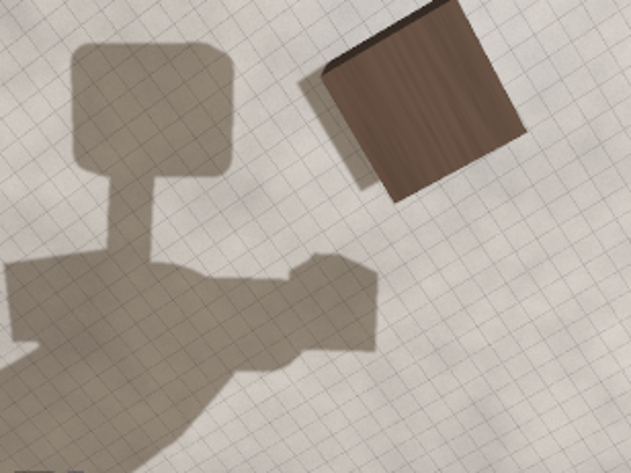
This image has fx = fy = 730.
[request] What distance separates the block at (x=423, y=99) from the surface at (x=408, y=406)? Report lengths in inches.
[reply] 5.9 in
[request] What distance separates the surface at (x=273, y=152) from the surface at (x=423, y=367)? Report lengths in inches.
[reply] 4.4 in
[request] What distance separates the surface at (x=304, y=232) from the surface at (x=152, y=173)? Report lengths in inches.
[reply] 2.6 in
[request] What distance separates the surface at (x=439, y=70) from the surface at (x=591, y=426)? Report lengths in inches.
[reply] 7.1 in
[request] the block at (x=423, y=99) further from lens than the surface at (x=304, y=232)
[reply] no
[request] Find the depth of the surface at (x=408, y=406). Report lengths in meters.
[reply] 0.320 m
